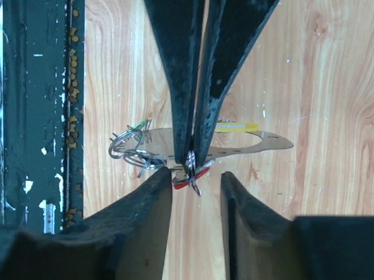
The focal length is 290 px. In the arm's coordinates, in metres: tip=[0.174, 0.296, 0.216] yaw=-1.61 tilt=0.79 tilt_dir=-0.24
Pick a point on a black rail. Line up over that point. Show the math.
Black rail: pixel (36, 113)
Going straight down, the gripper lands at: (171, 136)
Error right in the picture ≈ -0.147 m
Error up in the picture ≈ 0.029 m
Picture right, in the arm's axes = (cos(yaw), sin(yaw)) = (cos(-1.61), sin(-1.61)) = (-0.039, -0.999)
Picture up, in the arm's axes = (-sin(yaw), cos(yaw)) = (0.999, -0.039)
Move = error right × picture right + error up × picture up = -0.147 × (-0.039, -0.999) + 0.029 × (0.999, -0.039) = (0.035, 0.146) m
New position = tip + move = (0.174, 0.296) + (0.035, 0.146) = (0.209, 0.442) m
Distance to move = √(0.035² + 0.146²) = 0.150 m
Lined up already (within 0.02 m)? 0.150 ≥ 0.02, so no
